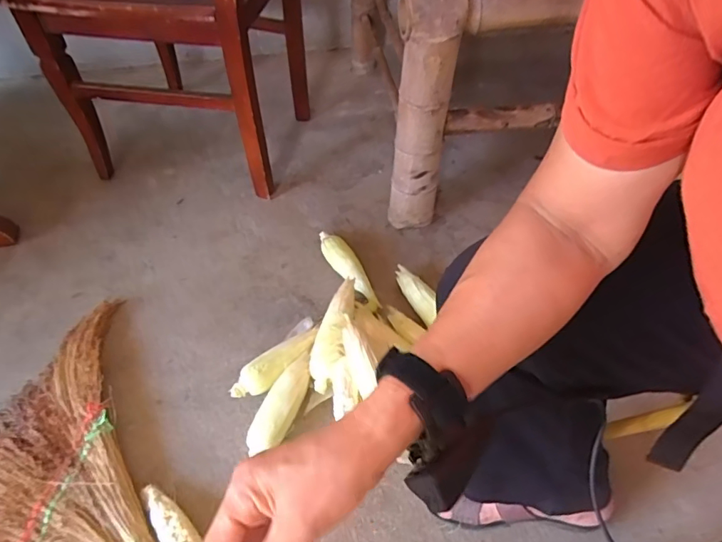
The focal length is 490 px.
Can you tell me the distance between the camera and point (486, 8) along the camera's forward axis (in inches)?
27.90

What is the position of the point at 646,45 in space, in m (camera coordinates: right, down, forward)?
(0.139, -0.109, 0.240)

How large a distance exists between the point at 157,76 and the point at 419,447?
4.533 feet

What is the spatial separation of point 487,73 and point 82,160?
109.2cm

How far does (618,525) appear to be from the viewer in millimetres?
689

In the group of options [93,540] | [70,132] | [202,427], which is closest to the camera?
[93,540]

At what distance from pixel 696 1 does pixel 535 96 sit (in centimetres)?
139.1

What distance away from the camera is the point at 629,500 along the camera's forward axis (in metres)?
0.699

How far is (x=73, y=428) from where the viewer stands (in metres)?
0.730

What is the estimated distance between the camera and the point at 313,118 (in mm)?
1272

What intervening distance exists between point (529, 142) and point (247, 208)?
0.666 metres

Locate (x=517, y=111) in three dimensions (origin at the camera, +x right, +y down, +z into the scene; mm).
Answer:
(277, -284, 876)

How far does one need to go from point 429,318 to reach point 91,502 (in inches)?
23.06

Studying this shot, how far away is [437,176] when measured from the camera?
94.7cm

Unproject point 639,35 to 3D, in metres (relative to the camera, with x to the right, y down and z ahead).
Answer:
(0.135, -0.114, 0.239)

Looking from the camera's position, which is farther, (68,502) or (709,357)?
(68,502)

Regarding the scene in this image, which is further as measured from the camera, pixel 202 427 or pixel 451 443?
pixel 202 427

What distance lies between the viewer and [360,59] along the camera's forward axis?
1338mm

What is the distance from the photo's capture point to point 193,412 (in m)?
0.791

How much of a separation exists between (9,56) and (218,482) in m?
1.287

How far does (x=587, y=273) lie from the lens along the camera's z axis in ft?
1.155

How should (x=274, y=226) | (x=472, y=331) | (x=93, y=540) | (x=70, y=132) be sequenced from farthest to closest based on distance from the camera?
(x=70, y=132) > (x=274, y=226) > (x=93, y=540) > (x=472, y=331)

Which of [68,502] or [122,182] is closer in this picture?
[68,502]
